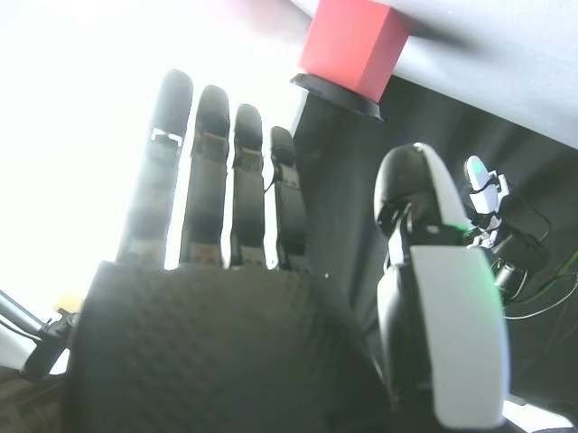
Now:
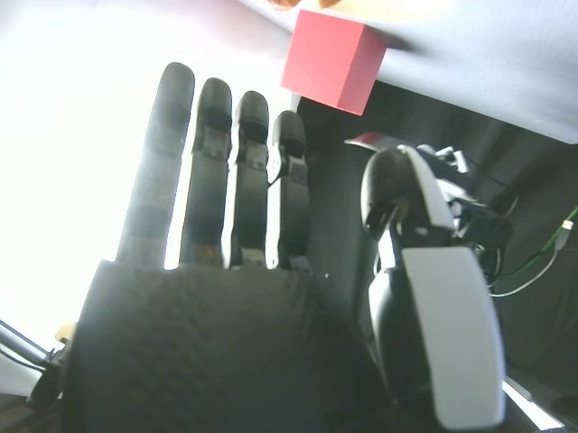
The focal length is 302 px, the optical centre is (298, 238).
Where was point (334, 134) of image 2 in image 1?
[341, 131]
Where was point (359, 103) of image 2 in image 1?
[378, 90]
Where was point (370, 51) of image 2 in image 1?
[393, 37]
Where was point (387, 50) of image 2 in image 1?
[409, 38]
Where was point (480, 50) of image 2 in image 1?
[508, 38]
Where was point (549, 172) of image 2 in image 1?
[557, 178]
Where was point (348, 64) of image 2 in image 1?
[370, 47]
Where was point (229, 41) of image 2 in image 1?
[247, 20]
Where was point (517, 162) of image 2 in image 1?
[526, 166]
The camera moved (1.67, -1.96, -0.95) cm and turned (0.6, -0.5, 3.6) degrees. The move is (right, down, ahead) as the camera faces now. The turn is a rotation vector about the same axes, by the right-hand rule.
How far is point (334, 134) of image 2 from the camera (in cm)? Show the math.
Match in image 1: (341, 131)
Lens distortion: small
With the camera's turn undone = (341, 131) rotated by (-0.6, 0.5, -3.6) degrees = (337, 132)
Disparity in x = 337 - 334 = 3 px, too small to triangulate
Estimated depth: about 115.9 cm
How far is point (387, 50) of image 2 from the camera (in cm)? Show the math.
Match in image 1: (409, 38)
Lens distortion: small
With the camera's turn undone = (409, 38) rotated by (-0.6, 0.5, -3.6) degrees = (399, 35)
Disparity in y = 35 - 50 = -15 px
Pixels from centre = 35 - 238 = -203 px
Depth = (focal length * move down - pixels from centre * move ahead) / disparity = (302 * (-1.96) - (-203) * (-0.95)) / (-15) = (-591.92 - 192.85) / (-15) = -784.77 / (-15) = 52.3 cm
